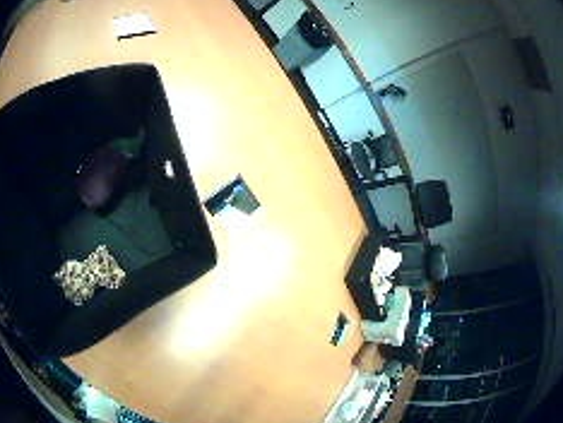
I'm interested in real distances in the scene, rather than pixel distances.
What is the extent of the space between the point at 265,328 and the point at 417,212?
3.224ft

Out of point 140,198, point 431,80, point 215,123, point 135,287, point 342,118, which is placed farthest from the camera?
point 342,118

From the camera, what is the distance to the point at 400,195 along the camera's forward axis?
2.21 meters

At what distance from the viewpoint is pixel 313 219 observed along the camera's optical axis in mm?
786

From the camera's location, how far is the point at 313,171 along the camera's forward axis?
85.7 cm

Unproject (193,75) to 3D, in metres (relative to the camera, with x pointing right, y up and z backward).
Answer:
(-0.318, 0.469, -0.479)

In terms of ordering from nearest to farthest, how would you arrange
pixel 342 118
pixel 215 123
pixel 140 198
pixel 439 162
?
pixel 140 198 → pixel 215 123 → pixel 439 162 → pixel 342 118

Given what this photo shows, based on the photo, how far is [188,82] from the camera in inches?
18.34

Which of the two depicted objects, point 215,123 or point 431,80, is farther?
point 431,80

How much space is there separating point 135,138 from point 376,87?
2.43 meters

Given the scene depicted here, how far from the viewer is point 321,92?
2.16 meters

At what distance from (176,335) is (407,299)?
1150 mm

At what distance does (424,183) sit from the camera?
2.724 ft

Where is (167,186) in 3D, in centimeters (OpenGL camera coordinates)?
(-18.0, 3.5, -25.0)

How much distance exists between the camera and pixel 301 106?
0.91 m

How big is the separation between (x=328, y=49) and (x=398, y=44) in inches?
36.07

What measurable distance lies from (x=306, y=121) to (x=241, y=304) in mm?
919

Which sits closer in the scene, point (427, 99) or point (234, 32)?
point (234, 32)

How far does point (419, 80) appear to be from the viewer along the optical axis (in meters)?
1.31

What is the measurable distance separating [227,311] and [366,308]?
767 millimetres

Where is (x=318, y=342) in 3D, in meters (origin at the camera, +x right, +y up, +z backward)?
(0.156, -0.575, -0.676)

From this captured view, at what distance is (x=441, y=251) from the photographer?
1241mm

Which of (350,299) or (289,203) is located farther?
(350,299)
